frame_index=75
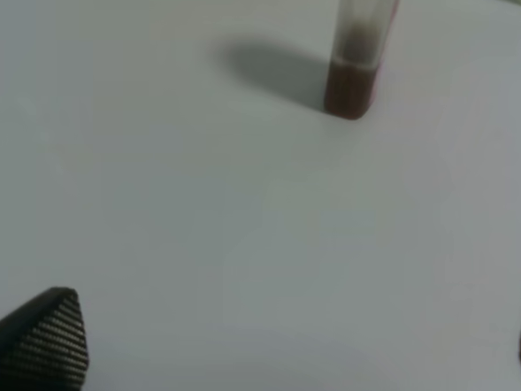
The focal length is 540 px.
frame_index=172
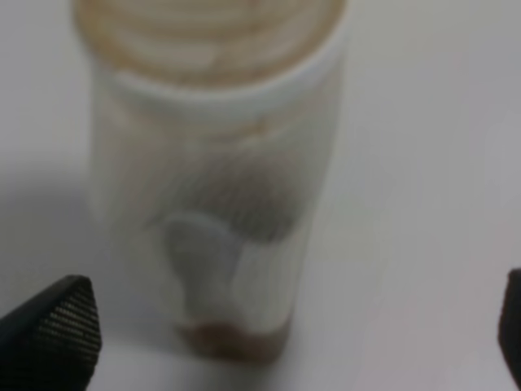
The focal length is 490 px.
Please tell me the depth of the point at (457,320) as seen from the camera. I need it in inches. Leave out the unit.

5.9

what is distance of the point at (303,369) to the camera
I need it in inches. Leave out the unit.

5.5

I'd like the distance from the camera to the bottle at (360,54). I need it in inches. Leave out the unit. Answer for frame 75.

15.1

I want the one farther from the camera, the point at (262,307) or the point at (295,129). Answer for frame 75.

point at (295,129)

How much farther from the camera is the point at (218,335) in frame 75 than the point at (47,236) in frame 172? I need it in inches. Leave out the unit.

6.1

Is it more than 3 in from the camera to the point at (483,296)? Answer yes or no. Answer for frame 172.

Yes

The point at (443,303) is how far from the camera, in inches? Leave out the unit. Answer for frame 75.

13.1

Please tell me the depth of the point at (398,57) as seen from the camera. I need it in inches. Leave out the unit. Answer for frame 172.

8.3

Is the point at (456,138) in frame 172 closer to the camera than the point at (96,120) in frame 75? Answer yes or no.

Yes

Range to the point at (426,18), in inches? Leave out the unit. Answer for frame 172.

8.8

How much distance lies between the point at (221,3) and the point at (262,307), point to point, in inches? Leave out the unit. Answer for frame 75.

13.4

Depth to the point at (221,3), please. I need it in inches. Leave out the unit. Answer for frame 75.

21.3

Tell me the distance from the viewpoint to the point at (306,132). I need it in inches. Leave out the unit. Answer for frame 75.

16.8

